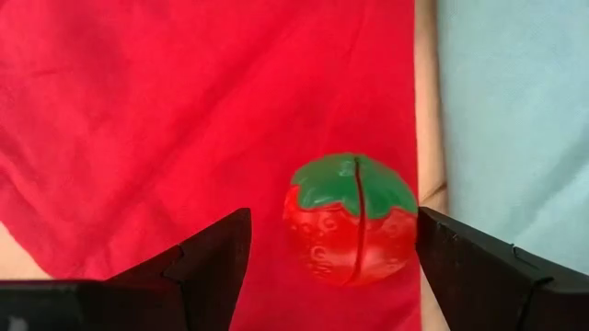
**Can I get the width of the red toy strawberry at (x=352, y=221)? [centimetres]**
Just about 4.0 centimetres.

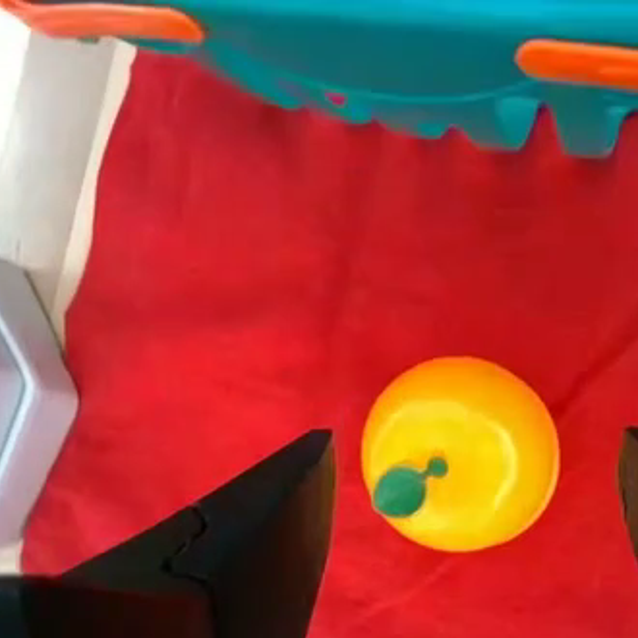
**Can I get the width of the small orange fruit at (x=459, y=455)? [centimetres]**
Just about 5.0 centimetres.

